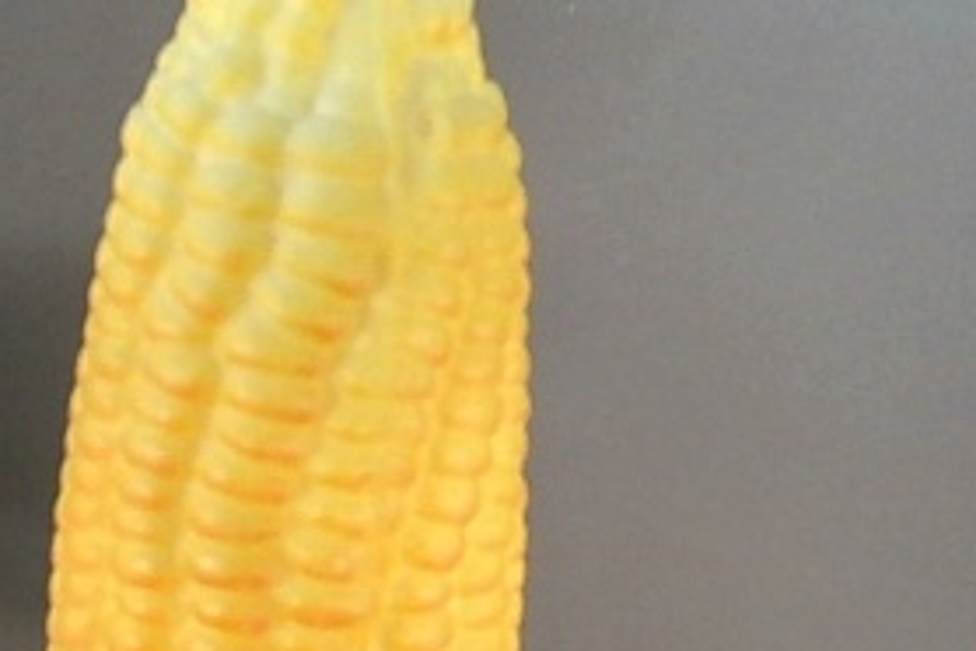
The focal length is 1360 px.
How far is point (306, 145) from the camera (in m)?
0.108
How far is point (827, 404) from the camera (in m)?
0.361
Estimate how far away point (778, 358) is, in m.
0.358
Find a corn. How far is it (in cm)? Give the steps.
Location: (288, 565)
Endpoints: (65, 463), (523, 479)
Size in pixels = sqrt((523 - 65)^2 + (479 - 463)^2) = 458 px
True size: about 4.2 cm
Distance = focal length * true size / size in pixels = 1360 * 4.2 / 458 = 12.5 cm
